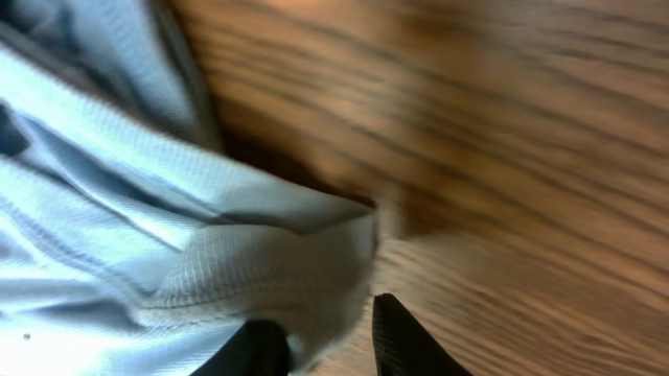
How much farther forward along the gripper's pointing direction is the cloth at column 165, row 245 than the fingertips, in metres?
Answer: Approx. 0.03 metres.
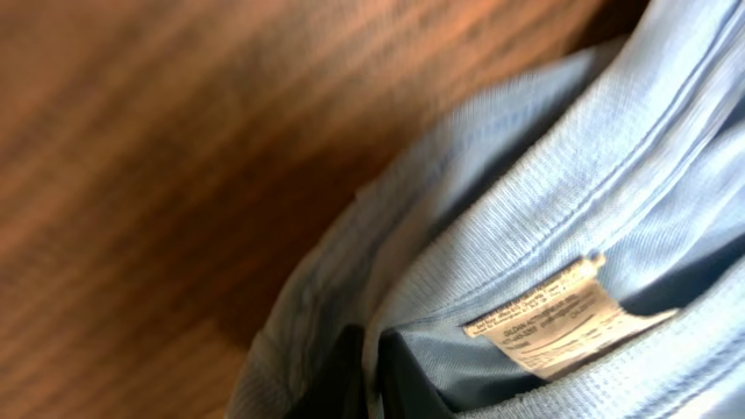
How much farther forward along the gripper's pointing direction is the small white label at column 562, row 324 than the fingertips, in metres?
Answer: Approx. 0.01 metres.
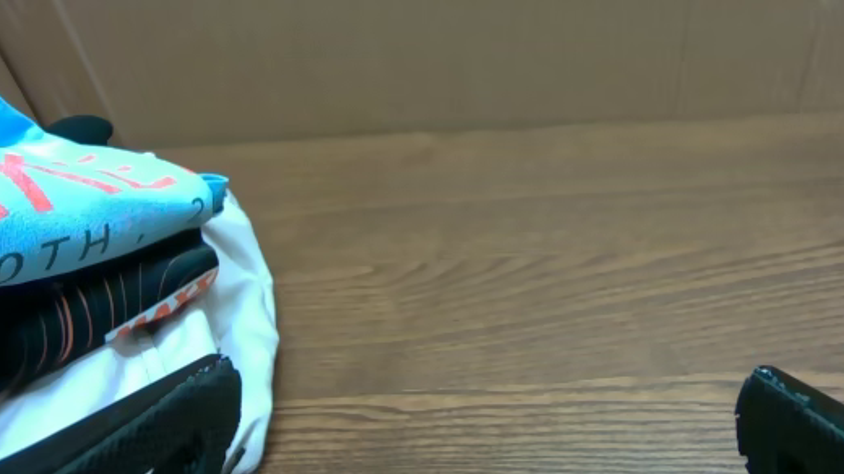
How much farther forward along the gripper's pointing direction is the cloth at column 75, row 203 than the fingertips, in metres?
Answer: Approx. 0.12 metres.
